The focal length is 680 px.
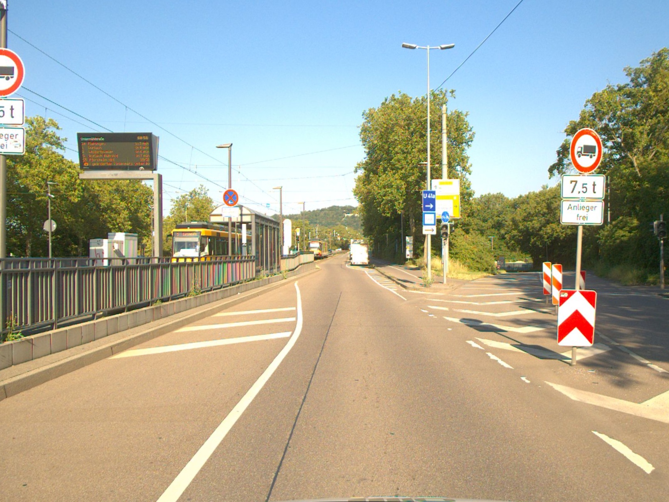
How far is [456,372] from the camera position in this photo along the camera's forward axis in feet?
30.8

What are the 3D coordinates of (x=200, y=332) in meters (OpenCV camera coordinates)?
(-2.80, 1.62, 14.29)

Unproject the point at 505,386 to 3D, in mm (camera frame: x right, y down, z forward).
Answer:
(2135, 1608, 8337)

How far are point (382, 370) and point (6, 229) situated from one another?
59.0 meters

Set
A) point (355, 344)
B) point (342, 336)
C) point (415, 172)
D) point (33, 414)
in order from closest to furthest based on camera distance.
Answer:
point (33, 414), point (355, 344), point (342, 336), point (415, 172)

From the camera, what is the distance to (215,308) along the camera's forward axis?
18.8 meters

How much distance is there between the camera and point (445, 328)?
15.2 meters

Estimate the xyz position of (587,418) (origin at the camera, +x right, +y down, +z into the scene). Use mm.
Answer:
(2521, 1589, 6621)

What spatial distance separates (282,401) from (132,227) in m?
75.9

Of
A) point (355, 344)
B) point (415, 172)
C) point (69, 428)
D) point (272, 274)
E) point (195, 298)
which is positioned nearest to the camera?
point (69, 428)

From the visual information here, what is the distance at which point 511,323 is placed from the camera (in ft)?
53.8

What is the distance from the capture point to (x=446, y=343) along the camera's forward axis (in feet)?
41.3

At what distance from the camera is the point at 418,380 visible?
8.81 meters

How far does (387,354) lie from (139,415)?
506cm

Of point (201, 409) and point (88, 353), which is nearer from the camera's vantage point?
point (201, 409)

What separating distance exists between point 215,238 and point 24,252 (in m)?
30.4

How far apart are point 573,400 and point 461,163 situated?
56.1 meters

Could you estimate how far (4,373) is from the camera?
8158 millimetres

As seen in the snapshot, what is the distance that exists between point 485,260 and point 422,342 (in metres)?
65.5

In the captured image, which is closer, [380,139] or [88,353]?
[88,353]

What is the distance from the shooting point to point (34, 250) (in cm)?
6884

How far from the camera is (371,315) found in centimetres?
1863

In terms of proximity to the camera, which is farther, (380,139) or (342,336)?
(380,139)
